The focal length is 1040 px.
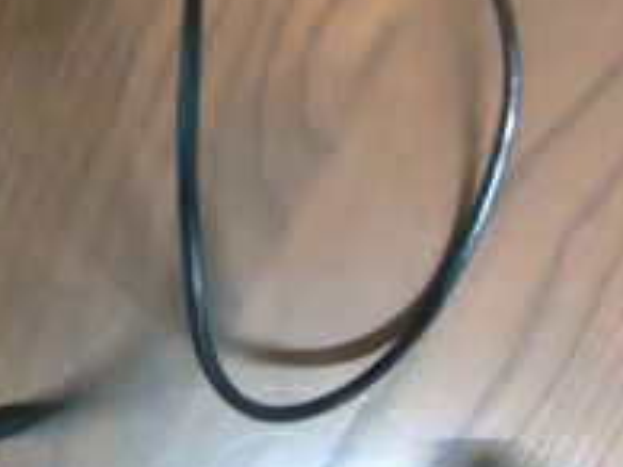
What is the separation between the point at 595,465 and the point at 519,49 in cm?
12.7

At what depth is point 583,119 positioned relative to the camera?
1.066ft

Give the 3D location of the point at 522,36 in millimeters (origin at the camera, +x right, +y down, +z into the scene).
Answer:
(61, -59, 318)

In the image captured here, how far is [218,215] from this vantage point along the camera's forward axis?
0.295 m

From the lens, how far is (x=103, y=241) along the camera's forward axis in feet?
0.941

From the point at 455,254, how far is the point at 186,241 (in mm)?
80

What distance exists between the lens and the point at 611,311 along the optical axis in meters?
0.331

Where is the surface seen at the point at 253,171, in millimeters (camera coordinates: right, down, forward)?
(-17, -18, 298)

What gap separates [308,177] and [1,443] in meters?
0.114

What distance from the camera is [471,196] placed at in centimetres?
31.6

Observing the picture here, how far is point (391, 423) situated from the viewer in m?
0.312

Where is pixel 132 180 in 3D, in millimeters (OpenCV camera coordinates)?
(-51, -15, 288)

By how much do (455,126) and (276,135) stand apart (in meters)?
0.054

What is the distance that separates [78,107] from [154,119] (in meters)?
0.022

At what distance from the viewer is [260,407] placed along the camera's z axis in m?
0.300

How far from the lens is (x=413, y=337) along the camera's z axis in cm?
31.3

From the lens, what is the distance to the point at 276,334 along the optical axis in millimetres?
301

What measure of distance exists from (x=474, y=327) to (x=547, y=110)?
6.8 cm
